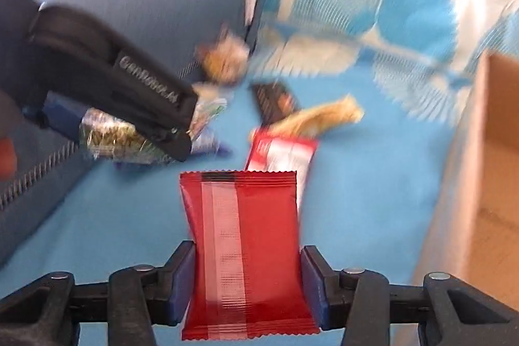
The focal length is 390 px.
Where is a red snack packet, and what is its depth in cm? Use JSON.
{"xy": [246, 255], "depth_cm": 12.9}
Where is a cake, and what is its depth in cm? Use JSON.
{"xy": [109, 136], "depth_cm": 24.2}
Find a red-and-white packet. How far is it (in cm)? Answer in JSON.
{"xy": [280, 152], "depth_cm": 37.2}
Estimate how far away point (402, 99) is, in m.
0.514
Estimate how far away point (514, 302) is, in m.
0.230
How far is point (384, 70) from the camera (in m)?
0.578
